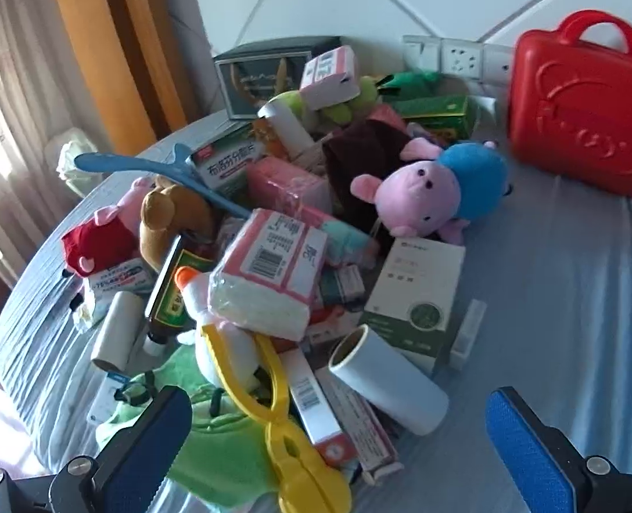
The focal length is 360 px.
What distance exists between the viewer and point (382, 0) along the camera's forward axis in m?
0.57

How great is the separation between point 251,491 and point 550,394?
0.919ft

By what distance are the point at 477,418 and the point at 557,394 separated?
0.09m

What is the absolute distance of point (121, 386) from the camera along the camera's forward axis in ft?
1.13

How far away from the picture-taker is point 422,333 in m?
0.29

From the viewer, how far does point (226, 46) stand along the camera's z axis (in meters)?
0.82

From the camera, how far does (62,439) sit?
12.38 inches

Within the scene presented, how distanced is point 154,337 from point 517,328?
399 mm

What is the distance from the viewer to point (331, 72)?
1.599 ft

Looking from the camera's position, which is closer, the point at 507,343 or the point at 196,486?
the point at 196,486

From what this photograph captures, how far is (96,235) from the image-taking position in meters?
0.45

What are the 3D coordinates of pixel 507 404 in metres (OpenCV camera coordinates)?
(0.057, 0.043, 0.089)

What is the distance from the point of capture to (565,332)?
309 millimetres

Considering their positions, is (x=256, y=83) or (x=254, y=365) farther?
(x=256, y=83)

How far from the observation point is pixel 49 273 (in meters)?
0.56

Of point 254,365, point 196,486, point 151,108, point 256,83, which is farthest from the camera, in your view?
point 151,108

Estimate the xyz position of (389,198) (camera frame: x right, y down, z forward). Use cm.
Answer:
(7.6, -6.1, 36.5)

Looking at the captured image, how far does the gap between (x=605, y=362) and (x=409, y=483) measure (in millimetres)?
241

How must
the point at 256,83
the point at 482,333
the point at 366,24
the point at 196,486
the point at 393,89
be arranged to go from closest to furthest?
the point at 196,486 → the point at 482,333 → the point at 393,89 → the point at 366,24 → the point at 256,83

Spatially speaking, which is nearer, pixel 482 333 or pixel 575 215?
pixel 482 333

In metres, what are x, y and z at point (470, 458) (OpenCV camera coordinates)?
(0.131, 0.171, 0.250)

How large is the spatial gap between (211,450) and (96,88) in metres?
1.20

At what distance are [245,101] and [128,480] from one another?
83.2 cm
